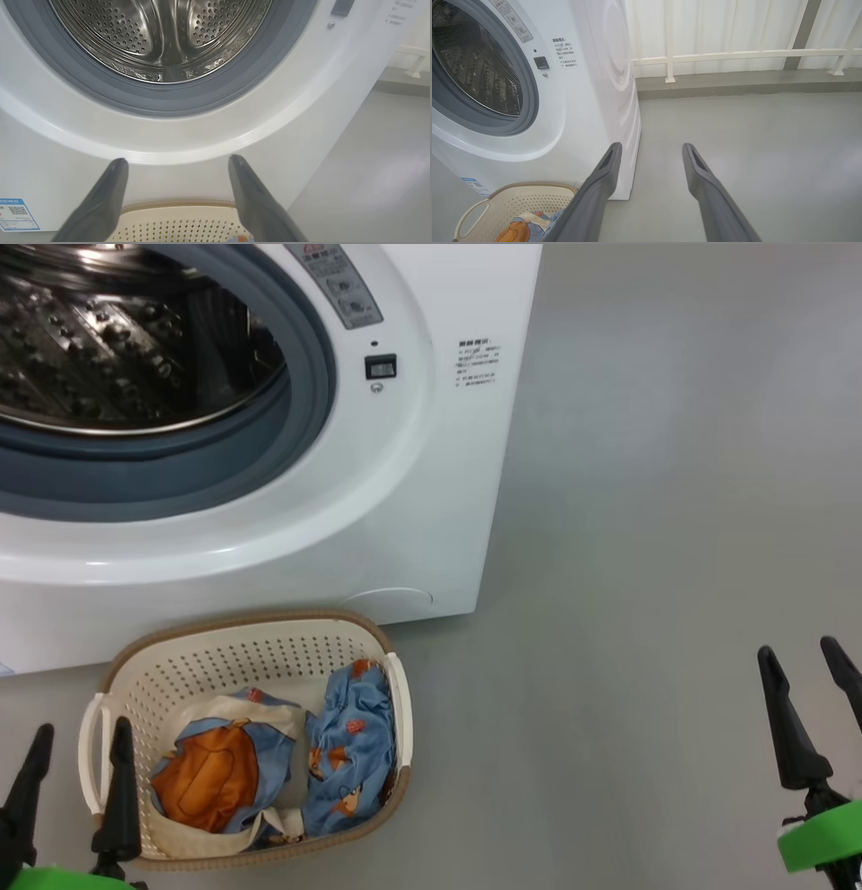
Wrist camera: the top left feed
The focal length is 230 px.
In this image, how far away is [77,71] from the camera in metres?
0.28

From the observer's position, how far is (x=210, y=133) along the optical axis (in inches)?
14.70

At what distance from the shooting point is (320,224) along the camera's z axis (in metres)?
0.61

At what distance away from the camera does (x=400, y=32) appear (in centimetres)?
32.4

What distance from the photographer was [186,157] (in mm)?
377

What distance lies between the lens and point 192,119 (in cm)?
35.4

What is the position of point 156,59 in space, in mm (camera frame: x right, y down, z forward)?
(-157, -161, 628)

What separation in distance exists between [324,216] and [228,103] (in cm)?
48.5

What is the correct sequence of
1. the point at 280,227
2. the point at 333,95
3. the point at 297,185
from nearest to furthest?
the point at 280,227, the point at 333,95, the point at 297,185

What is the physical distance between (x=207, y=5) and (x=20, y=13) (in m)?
0.45

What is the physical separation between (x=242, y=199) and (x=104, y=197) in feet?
0.16

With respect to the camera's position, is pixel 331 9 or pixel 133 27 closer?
pixel 331 9

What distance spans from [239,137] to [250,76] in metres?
0.10

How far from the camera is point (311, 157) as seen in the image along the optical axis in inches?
17.16

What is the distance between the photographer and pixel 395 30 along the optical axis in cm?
31.9

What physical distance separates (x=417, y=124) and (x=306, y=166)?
111.4 centimetres

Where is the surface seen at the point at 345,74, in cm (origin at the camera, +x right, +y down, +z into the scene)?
(17.4, -6.1, 34.3)

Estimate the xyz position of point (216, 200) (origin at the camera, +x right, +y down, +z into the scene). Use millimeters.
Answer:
(3, 151, 433)

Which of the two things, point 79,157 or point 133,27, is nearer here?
point 79,157

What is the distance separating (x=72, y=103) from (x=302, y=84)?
31.7 centimetres

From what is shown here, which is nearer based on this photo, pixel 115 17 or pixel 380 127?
pixel 115 17

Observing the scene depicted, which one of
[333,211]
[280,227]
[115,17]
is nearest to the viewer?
[280,227]

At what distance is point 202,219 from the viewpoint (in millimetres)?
439
